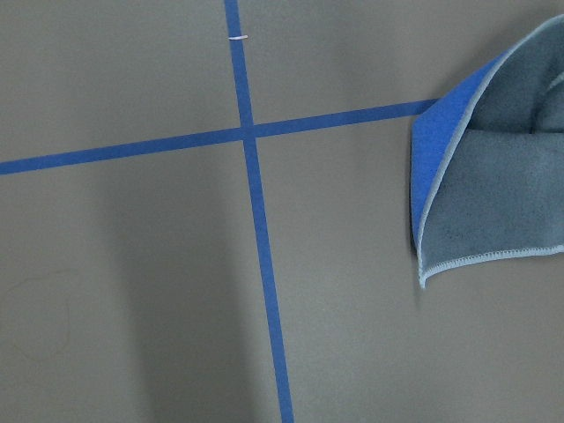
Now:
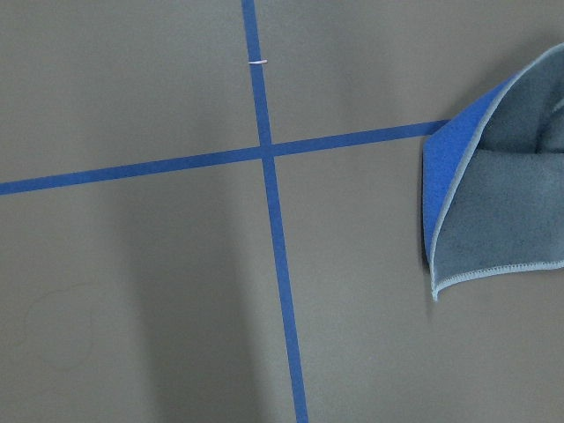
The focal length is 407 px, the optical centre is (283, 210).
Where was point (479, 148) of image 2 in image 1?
[470, 128]
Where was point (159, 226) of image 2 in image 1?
[137, 211]
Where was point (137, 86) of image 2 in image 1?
[112, 64]
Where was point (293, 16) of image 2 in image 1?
out of view
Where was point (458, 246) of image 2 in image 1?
[448, 231]
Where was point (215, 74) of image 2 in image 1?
[193, 50]
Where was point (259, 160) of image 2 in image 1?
[240, 142]
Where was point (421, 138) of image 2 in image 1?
[410, 118]
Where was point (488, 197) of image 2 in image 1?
[480, 180]
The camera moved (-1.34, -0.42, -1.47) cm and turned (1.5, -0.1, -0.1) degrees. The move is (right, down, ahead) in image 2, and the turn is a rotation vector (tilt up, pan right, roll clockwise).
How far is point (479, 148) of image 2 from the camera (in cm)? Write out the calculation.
Match in image 1: (470, 128)
Lens distortion: small
Without the rotation = (470, 128) rotated by (-1.5, 0.1, 0.1) degrees = (470, 139)
Disparity in x = 470 − 479 = -9 px, too small to triangulate
Estimated depth ≈ 32.6 cm
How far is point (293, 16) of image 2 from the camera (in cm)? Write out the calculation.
Match in image 1: out of view, so can't triangulate
Estimated depth ≈ 33.1 cm
